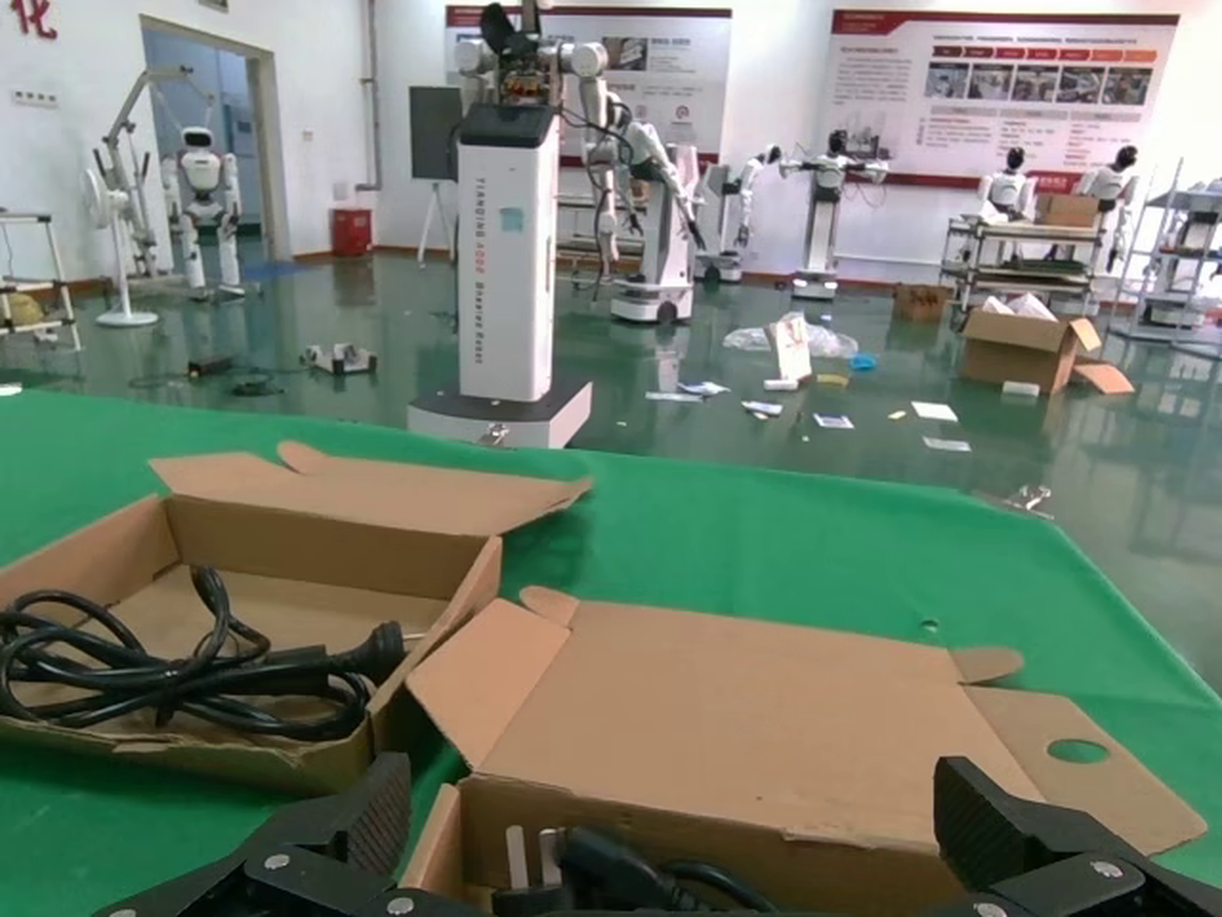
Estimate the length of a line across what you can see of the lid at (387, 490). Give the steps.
True size ≈ 31.0 cm
Edge pixels: (151, 461), (555, 511)
Size in the image = √((555 − 151)² + (511 − 461)²) = 407 px
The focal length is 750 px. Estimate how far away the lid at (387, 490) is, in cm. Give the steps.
Distance = focal length × true size ÷ size in the image = 750 × 31.0 ÷ 407 = 57.1 cm
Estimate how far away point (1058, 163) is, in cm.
613.3
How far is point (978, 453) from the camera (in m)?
3.32
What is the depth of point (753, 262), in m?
6.85
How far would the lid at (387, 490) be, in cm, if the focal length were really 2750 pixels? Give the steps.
Distance = focal length × true size ÷ size in the image = 2750 × 31.0 ÷ 407 = 209.5 cm
